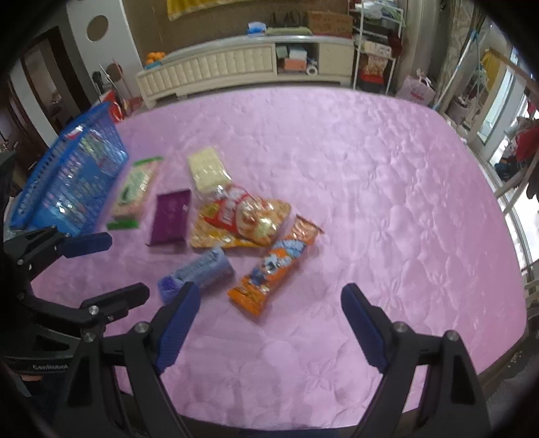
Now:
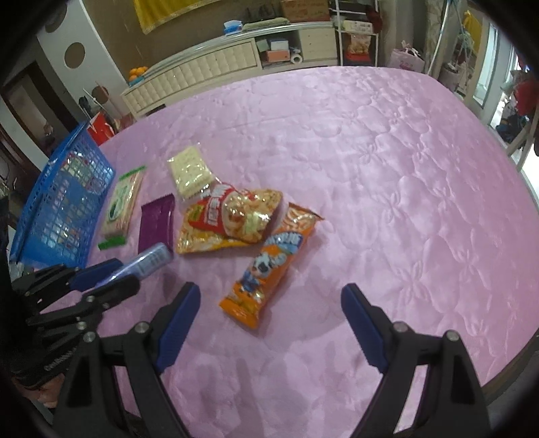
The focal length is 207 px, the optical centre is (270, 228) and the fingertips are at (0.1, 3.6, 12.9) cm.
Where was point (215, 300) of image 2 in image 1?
[224, 289]
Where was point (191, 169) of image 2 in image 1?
[209, 169]
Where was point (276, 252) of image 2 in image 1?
[283, 255]
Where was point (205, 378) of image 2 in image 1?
[206, 358]
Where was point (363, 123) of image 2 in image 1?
[368, 152]
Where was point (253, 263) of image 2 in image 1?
[262, 261]
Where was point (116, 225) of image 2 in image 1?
[128, 209]
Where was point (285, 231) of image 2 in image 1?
[293, 239]
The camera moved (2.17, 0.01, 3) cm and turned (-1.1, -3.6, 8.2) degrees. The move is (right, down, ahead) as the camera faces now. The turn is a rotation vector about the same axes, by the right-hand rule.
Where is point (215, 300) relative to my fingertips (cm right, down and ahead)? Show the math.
Same point in image 1: (224, 289)
Lens distortion: too large to triangulate
Depth by eye: about 16.2 cm
Right of the camera: about -4.6 cm
Down from the camera: about 6.1 cm
Offset = (right, down, depth) - fingertips = (-4.6, 6.1, 16.2) - (0.1, 3.6, 12.9) = (-4.7, 2.5, 3.3) cm
Between the fingers? no
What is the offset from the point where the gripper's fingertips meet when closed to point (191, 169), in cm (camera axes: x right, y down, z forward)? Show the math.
Same point in image 1: (209, 169)
Lens distortion: too large to triangulate
Depth by eye: about 22.7 cm
Right of the camera: about -9.5 cm
Down from the camera: about -7.0 cm
Offset = (right, down, depth) - fingertips = (-9.5, -7.0, 22.7) - (0.1, 3.6, 12.9) = (-9.6, -10.6, 9.8) cm
Between the fingers? no
